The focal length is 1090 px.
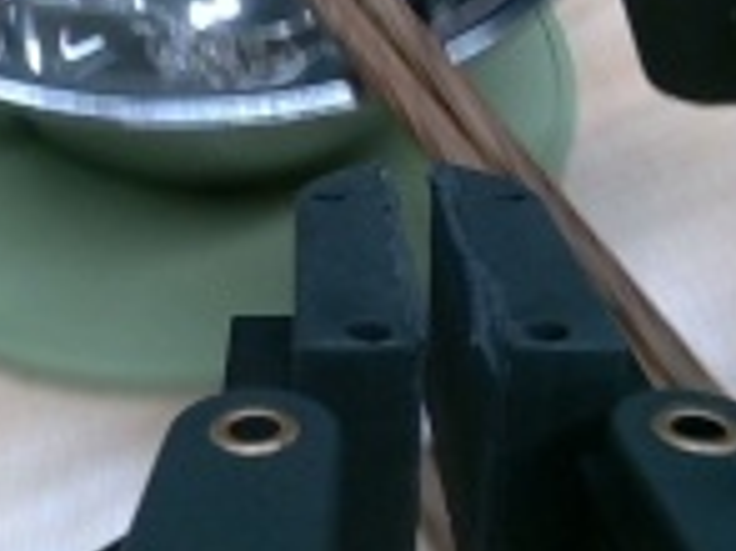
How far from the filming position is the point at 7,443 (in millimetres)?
173

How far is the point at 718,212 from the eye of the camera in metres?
0.214

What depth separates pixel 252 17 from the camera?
22.5cm

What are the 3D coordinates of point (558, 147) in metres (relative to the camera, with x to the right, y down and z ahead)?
(0.037, -0.026, 0.218)

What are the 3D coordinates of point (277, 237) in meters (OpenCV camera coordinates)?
(-0.017, -0.007, 0.197)

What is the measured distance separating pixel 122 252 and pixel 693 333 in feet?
0.334

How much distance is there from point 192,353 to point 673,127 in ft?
0.367

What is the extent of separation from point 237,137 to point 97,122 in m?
0.030

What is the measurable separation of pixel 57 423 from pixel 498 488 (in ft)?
0.398

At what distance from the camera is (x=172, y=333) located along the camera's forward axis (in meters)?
0.183

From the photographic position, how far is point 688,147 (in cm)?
22.4

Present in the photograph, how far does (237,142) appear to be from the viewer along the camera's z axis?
0.177 meters

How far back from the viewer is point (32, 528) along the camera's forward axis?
0.165 meters

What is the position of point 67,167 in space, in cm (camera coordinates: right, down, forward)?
(-5.7, -2.1, 20.3)

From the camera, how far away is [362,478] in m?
0.070

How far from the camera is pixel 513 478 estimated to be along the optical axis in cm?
7.0
